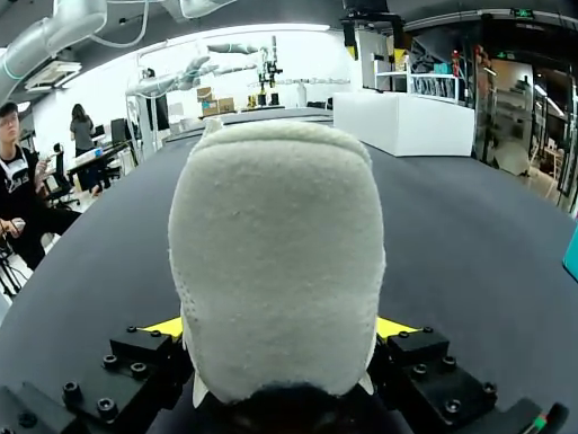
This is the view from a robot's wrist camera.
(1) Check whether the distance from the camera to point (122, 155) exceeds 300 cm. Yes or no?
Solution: no
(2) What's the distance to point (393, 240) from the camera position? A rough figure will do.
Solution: 21 cm
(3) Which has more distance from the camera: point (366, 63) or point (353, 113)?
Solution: point (366, 63)
